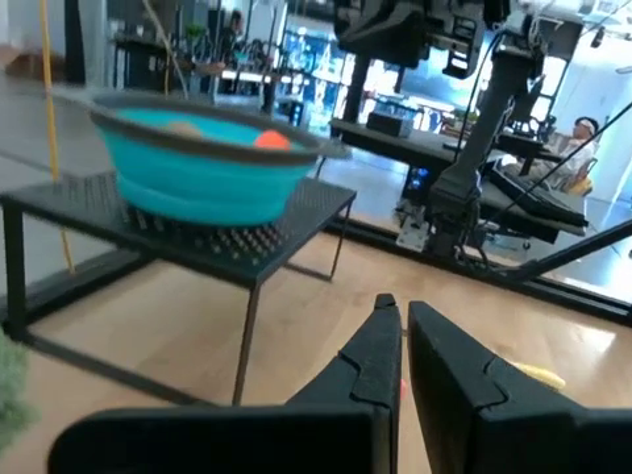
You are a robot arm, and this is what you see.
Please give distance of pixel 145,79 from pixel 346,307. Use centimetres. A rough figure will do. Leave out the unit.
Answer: 461
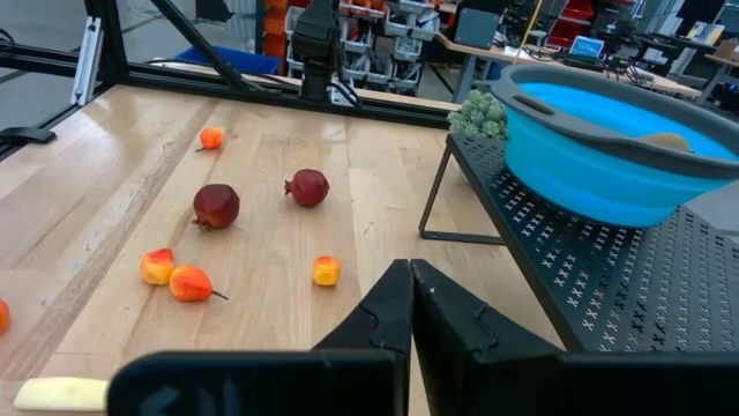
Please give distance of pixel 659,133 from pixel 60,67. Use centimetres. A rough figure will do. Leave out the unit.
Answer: 88
